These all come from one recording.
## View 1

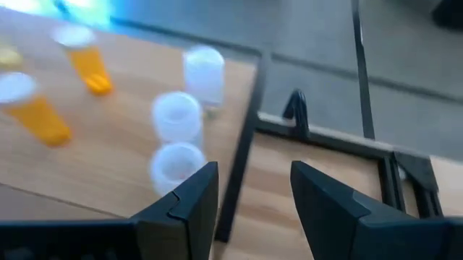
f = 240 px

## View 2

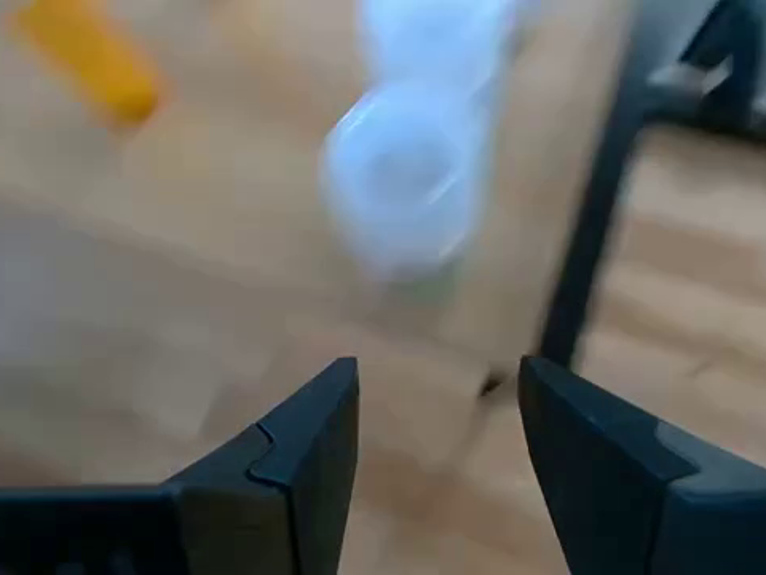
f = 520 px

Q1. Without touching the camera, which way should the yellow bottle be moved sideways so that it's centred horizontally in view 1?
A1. right

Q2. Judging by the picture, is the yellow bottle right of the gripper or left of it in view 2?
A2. left

